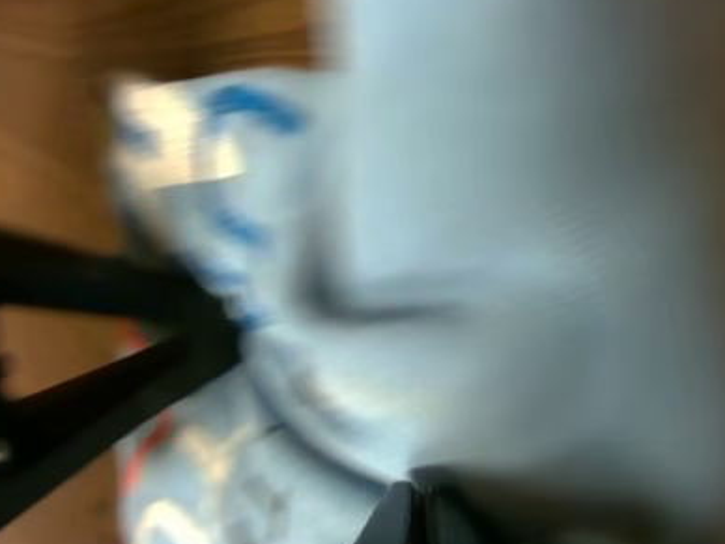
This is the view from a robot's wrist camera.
Tell me the distance from the viewpoint to pixel (666, 335). 0.079 meters
Is the blue cloth seen at (576, 240) nearer to the point the photo was taken from than pixel (34, 367)? Answer yes or no. Yes
Find the depth of pixel (133, 12). 0.193 meters
Tell which is farther away: pixel (722, 103) or pixel (271, 533). Pixel (271, 533)
So how far away from us is pixel (550, 199) in this picture? 0.083 meters
Quick one: depth of pixel (103, 118)? 0.221 meters
How far is pixel (666, 335) away from pixel (271, 533)? 0.097 meters
